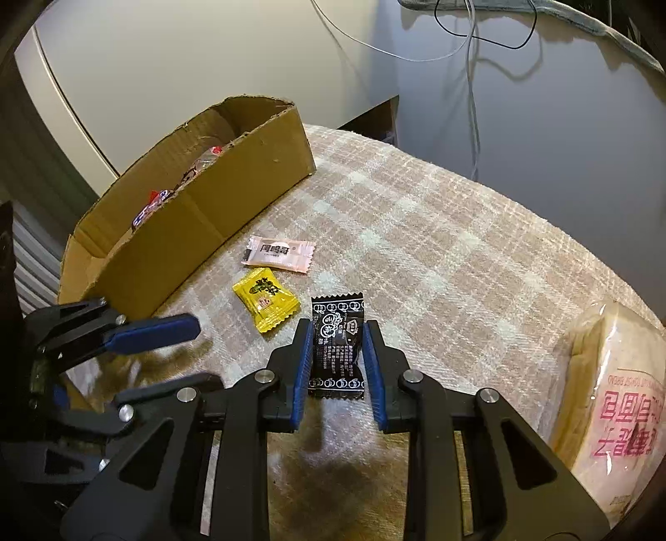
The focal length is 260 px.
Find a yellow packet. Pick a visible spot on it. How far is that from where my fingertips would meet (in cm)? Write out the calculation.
Where the fingertips would meet: pixel (336, 334), depth: about 12.9 cm
Yellow packet: pixel (266, 299), depth: about 14.1 cm
Ahead = object depth - fingertip depth = 14.1 - 12.9 = 1.2 cm
Right of the fingertips: about -4.0 cm
Down from the fingertips: about -1.6 cm
Distance = sqrt(ahead^2 + right^2 + down^2) = sqrt(1.2^2 + (-4.0)^2 + (-1.6)^2) = 4.5 cm
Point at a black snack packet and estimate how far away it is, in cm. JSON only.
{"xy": [338, 345], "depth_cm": 12.0}
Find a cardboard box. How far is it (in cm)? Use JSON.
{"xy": [200, 212], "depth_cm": 15.2}
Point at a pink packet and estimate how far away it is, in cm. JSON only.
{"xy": [279, 253], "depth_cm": 16.2}
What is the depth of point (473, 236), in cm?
14.4
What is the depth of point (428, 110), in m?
0.527
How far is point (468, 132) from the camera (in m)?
0.486
